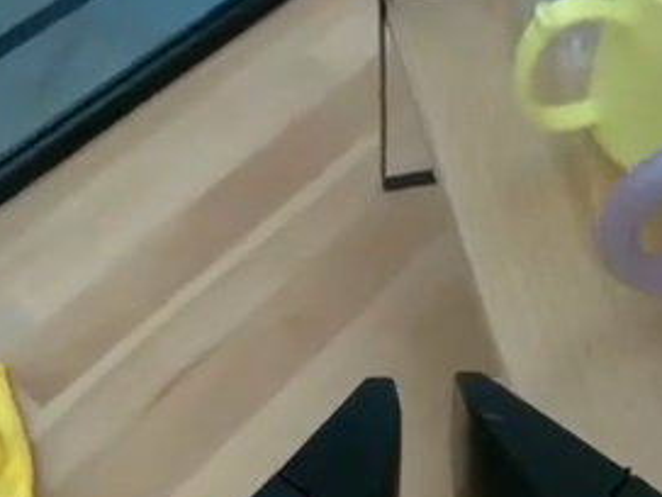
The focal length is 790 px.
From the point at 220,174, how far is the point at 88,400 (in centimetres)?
18.1

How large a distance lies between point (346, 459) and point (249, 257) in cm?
43.6

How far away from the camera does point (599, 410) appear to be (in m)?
0.276

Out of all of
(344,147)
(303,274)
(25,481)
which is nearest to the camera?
(25,481)

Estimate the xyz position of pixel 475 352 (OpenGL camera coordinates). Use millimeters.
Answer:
(84, -61, -459)

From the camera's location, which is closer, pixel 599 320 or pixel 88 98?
pixel 599 320

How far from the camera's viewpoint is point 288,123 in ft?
1.890

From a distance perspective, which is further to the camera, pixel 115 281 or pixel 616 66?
pixel 115 281

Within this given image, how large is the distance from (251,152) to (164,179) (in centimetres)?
6.4

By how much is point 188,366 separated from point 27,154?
20.6cm

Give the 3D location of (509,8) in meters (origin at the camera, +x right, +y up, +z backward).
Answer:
(0.091, 0.122, -0.407)

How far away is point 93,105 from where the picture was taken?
58.0cm

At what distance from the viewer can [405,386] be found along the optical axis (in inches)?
17.71

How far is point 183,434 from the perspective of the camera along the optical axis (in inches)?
17.38

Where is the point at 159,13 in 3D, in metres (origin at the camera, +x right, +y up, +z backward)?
(-0.468, 0.638, -2.169)

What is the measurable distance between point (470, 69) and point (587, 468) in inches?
12.93

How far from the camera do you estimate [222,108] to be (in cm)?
59.0

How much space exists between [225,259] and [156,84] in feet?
0.567

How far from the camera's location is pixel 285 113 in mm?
583

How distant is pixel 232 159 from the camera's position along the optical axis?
559mm

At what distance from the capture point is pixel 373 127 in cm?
57.0

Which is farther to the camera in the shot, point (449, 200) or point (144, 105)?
point (144, 105)

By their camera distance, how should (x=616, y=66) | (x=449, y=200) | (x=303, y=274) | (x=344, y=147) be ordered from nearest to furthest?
(x=616, y=66), (x=449, y=200), (x=303, y=274), (x=344, y=147)
